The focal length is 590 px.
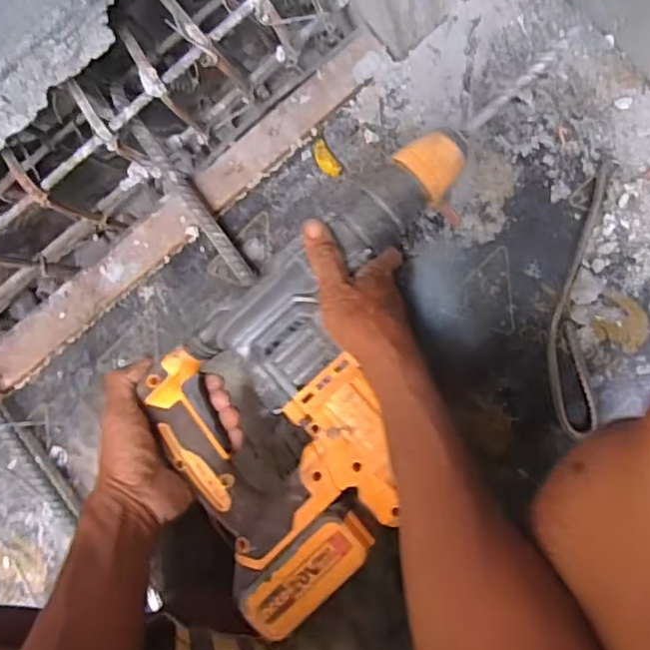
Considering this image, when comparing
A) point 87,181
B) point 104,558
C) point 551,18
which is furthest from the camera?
point 87,181

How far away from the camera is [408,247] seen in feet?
2.038

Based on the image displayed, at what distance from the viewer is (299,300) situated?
485 millimetres

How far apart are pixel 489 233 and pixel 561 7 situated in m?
0.246

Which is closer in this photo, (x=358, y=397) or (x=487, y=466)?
(x=358, y=397)

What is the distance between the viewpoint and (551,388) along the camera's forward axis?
1.945 feet

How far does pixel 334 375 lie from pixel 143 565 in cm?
19.1

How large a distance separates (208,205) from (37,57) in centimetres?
22.2

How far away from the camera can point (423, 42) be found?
612mm

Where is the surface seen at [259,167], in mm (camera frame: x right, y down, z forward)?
(-74, -179, 662)

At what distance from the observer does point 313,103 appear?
643 mm

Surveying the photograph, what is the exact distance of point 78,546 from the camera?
43.7 centimetres

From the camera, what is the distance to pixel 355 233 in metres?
0.491

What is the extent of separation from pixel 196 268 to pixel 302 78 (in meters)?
0.245

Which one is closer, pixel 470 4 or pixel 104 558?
pixel 104 558

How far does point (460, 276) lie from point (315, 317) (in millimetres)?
207

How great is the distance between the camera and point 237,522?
0.507 meters

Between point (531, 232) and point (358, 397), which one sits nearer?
point (358, 397)

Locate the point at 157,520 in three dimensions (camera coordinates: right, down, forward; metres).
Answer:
(-0.126, 0.147, 0.469)

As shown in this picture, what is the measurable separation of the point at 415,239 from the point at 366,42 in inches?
8.90

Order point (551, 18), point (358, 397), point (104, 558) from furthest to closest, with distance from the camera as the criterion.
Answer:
point (551, 18)
point (358, 397)
point (104, 558)

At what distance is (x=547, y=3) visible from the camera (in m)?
0.580

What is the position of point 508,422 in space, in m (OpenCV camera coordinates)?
(0.191, 0.100, 0.611)
